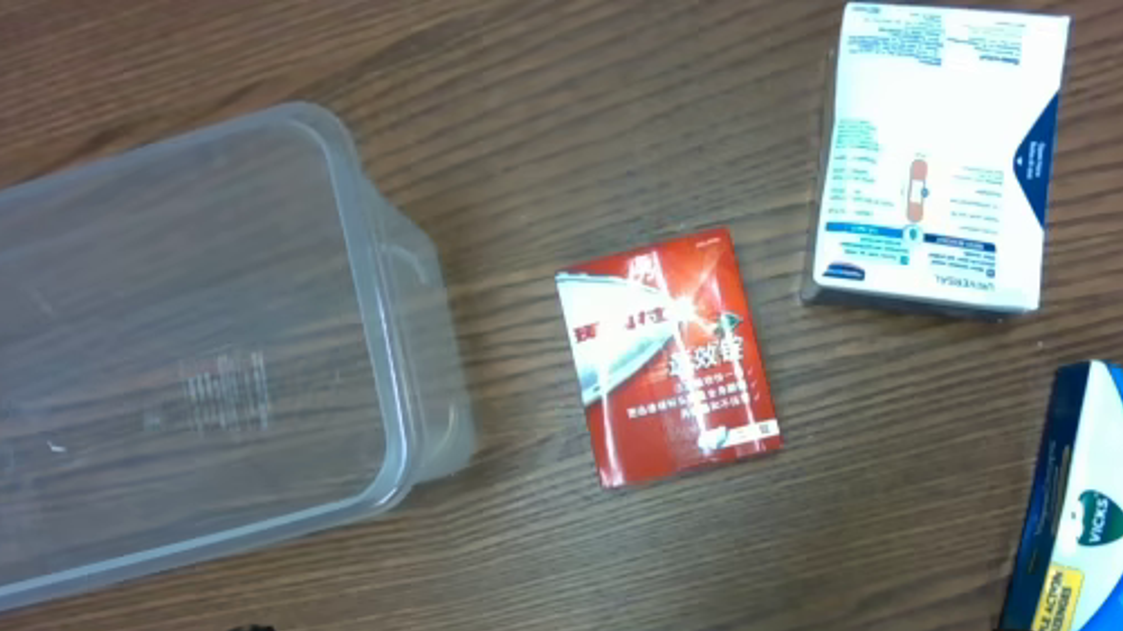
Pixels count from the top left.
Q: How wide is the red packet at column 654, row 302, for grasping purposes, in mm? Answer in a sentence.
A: Width-wise, the red packet at column 654, row 302 comes in at 67 millimetres.
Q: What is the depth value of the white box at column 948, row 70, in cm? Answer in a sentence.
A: The camera sees the white box at column 948, row 70 at a depth of 26.3 centimetres.
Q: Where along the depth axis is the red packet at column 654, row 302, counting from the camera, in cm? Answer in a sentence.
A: The distance between the lens and the red packet at column 654, row 302 is 27.8 centimetres.
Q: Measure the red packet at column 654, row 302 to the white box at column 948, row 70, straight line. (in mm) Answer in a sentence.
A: As the crow flies, the red packet at column 654, row 302 to the white box at column 948, row 70 is 136 millimetres.
